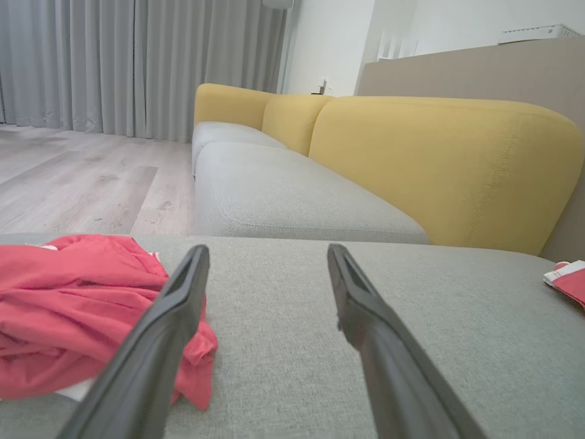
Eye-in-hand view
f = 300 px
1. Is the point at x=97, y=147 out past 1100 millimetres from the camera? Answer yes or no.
Yes.
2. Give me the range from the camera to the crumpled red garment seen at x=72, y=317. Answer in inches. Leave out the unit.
6
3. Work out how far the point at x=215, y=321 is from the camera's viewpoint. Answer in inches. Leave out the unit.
10
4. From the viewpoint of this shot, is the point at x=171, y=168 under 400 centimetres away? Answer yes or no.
Yes.
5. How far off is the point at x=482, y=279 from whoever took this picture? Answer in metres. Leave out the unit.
0.44
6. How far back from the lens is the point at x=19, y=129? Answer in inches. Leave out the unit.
104
